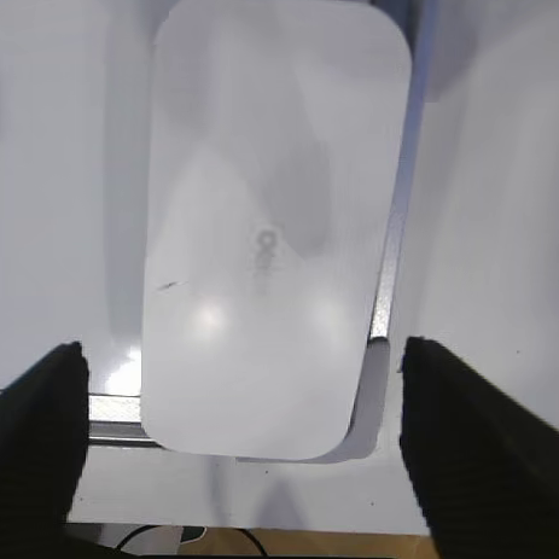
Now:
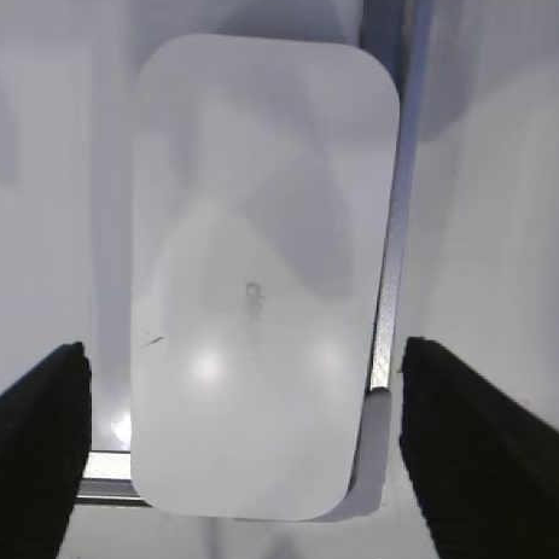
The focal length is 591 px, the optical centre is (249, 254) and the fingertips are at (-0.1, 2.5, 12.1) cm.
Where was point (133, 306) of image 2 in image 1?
[147, 250]
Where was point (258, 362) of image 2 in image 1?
[265, 312]
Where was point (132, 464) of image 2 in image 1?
[142, 407]
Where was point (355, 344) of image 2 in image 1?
[358, 297]
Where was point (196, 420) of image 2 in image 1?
[204, 366]
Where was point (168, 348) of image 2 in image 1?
[178, 295]
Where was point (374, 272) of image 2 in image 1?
[380, 227]
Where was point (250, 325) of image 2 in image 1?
[257, 276]
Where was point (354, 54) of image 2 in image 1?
[369, 13]
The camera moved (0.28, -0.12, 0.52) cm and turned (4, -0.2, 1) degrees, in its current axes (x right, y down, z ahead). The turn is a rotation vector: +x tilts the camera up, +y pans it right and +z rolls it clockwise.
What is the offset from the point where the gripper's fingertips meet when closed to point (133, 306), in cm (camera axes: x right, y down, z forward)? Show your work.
Match in image 1: (147, 250)
Lens distortion: small
Corrected for the turn = (147, 250) rotated by (-4, 0.2, -1) degrees = (149, 293)
Parallax in x = 149 - 133 = 16 px
Pixels from centre = 149 - 249 = -100 px
Depth = (focal length · move right - pixels from centre · move ahead) / parallax = (591 · 0.28 - (-100) · 0.52) / 16 = (165.48 - (-52)) / 16 = 217.48 / 16 = 13.6 cm
Right of the camera = (x - centre x) · depth / focal length = (133 - 249) · 13.6 / 591 = -2.7 cm
Down from the camera = (y - centre y) · depth / focal length = (306 - 254) · 13.6 / 591 = 1.2 cm
Offset = (right, down, depth) - fingertips = (-2.7, 1.2, 13.6) - (-0.1, 2.5, 12.1) = (-2.6, -1.3, 1.5) cm
Is that point where the fingertips would close? no
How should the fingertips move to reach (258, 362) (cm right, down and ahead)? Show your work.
Match in image 1: (265, 312)
Lens distortion: small
Corrected for the turn = (265, 312) rotated by (-4, 0.2, -1) degrees = (269, 354)
Parallax in x = 269 - 258 = 11 px
Pixels from centre = 269 - 249 = 20 px
Depth = (focal length · move right - pixels from centre · move ahead) / parallax = (591 · 0.28 - 20 · 0.52) / 11 = (165.48 - 10.4) / 11 = 155.08 / 11 = 14.1 cm
Right of the camera = (x - centre x) · depth / focal length = (258 - 249) · 14.1 / 591 = 0.2 cm
Down from the camera = (y - centre y) · depth / focal length = (362 - 254) · 14.1 / 591 = 2.6 cm
Offset = (right, down, depth) - fingertips = (0.2, 2.6, 14.1) - (-0.1, 2.5, 12.1) = (0.3, 0.1, 2.0) cm
Is that point where the fingertips would close? no
